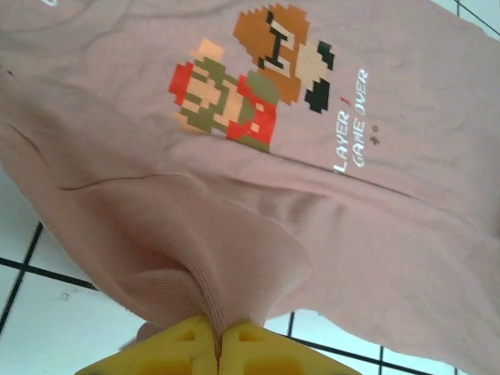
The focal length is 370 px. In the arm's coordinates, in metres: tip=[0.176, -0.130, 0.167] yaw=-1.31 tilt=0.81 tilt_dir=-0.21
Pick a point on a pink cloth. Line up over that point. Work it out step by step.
Pink cloth: pixel (336, 189)
Going straight down, the gripper lands at: (104, 310)
Offset right in the picture ≈ 0.202 m
Offset up in the picture ≈ 0.104 m
Picture right, in the arm's axes = (cos(yaw), sin(yaw)) = (cos(-1.31), sin(-1.31)) = (0.258, -0.966)
Picture up, in the arm's axes = (-sin(yaw), cos(yaw)) = (0.966, 0.258)
Move = offset right × picture right + offset up × picture up = 0.202 × (0.258, -0.966) + 0.104 × (0.966, 0.258) = (0.153, -0.168) m
New position = tip + move = (0.176, -0.130) + (0.153, -0.168) = (0.329, -0.298) m
Distance to move = √(0.153² + (-0.168)²) = 0.227 m
Lined up to begin with (within 0.02 m)? 0.227 ≥ 0.02, so no
